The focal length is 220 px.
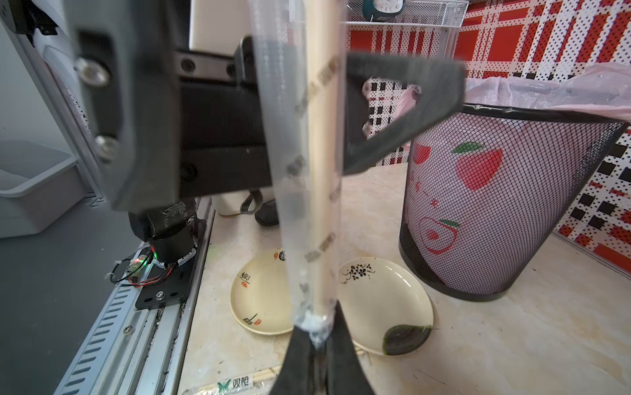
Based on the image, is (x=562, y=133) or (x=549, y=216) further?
(x=549, y=216)

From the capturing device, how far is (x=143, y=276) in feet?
1.233

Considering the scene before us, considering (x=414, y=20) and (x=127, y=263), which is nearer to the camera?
(x=127, y=263)

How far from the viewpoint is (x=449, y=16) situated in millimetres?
604

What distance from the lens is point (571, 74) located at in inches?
17.67

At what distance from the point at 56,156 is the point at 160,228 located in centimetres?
48.4

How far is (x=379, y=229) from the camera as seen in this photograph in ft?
1.627

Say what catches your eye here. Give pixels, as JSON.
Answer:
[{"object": "long clear plastic sleeve", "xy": [286, 153]}]

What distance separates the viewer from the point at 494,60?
58.3 centimetres

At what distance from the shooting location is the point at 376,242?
46.1cm

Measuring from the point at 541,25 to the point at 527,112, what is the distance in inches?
19.24

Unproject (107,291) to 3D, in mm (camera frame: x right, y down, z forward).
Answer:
(-345, 148, 361)

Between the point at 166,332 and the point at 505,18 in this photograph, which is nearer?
the point at 166,332

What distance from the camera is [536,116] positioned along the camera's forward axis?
20.3 cm

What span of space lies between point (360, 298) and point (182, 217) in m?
0.314

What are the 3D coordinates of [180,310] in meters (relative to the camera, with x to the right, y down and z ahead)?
(-0.212, 0.168, 0.340)

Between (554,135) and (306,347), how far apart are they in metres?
0.290

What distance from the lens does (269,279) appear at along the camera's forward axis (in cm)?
37.7
